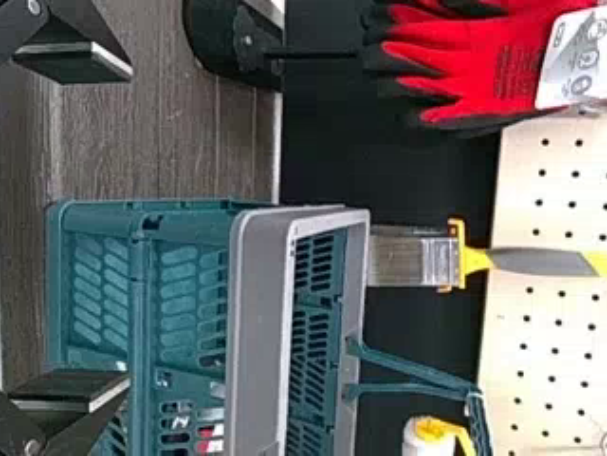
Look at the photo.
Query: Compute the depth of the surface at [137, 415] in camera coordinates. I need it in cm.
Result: 23.0
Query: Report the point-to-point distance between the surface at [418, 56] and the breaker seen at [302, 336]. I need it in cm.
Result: No breaker visible.
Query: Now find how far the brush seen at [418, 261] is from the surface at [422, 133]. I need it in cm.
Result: 16.5
